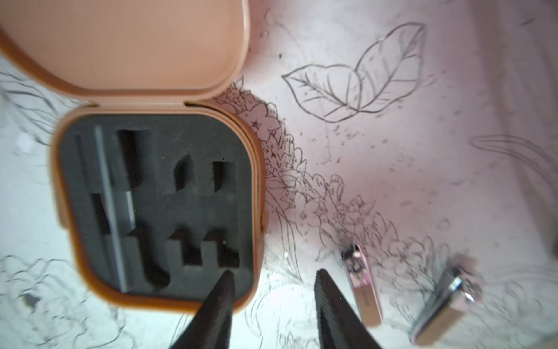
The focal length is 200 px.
If the metal nail clipper near 353,257 is going to bump into the silver nail clipper near 458,292 by moving sideways, it has to move which way in the picture, left or right?
Right
Sorting detections by x ascending, would the silver nail clipper near 458,292 come after or before an object sitting exactly at the image centre?
After
